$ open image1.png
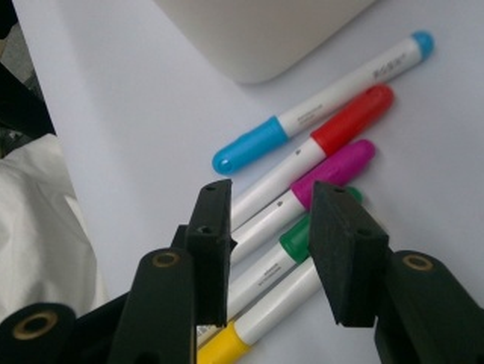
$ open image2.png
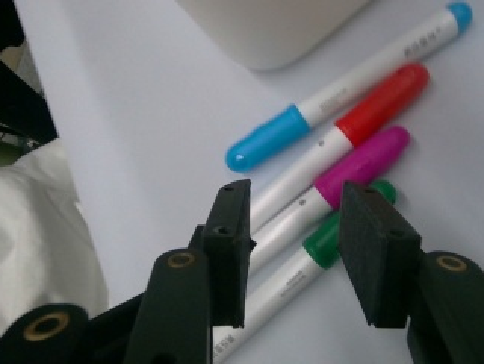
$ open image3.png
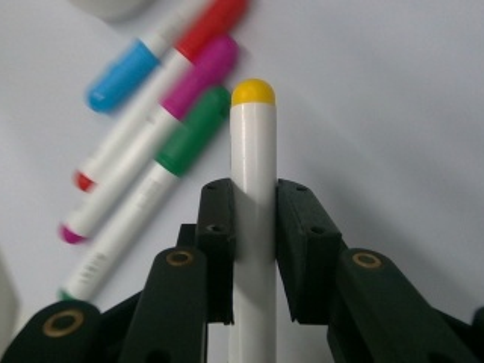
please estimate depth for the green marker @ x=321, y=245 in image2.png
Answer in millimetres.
approximately 146 mm
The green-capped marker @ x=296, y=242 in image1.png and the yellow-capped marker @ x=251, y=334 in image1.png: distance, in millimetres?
approximately 54 mm
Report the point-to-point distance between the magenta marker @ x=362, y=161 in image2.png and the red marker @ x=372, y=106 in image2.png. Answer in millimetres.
approximately 27 mm
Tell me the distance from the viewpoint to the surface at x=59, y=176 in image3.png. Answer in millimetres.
approximately 195 mm
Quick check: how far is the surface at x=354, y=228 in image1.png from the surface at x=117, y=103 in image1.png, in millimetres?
approximately 231 mm
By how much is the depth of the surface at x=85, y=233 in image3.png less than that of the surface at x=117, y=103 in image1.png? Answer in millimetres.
85 mm
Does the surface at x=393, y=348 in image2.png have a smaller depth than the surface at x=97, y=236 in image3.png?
yes
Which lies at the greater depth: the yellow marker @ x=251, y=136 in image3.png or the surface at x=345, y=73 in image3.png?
the surface at x=345, y=73 in image3.png
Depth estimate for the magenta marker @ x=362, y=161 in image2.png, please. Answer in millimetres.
approximately 147 mm
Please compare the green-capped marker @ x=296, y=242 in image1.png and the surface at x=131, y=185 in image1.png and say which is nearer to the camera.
the green-capped marker @ x=296, y=242 in image1.png
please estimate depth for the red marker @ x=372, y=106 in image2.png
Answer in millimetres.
approximately 150 mm
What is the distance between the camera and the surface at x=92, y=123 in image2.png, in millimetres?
approximately 250 mm
